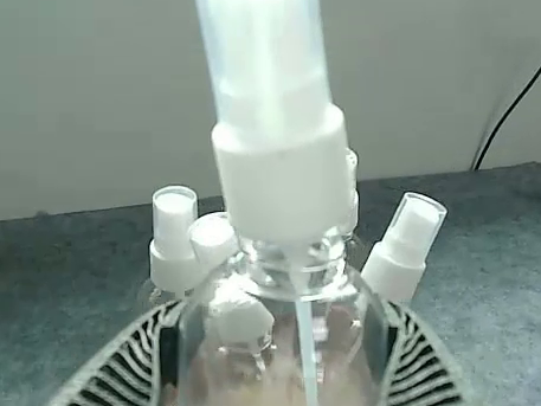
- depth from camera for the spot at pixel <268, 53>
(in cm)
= 7.2
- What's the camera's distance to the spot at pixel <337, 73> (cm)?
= 45.6
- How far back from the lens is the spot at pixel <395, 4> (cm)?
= 43.5
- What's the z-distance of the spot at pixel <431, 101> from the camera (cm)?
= 49.6
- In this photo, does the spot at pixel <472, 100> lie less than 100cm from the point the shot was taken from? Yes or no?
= yes
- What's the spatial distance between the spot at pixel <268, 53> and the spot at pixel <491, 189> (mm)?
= 495
